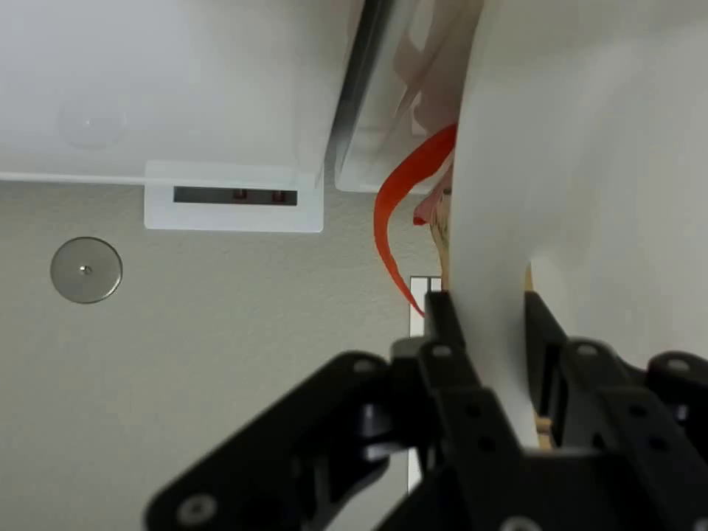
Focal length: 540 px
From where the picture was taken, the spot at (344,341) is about 93.1 cm away.
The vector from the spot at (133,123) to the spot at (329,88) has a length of 21.4 cm.
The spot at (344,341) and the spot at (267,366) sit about 13.4 cm from each other.
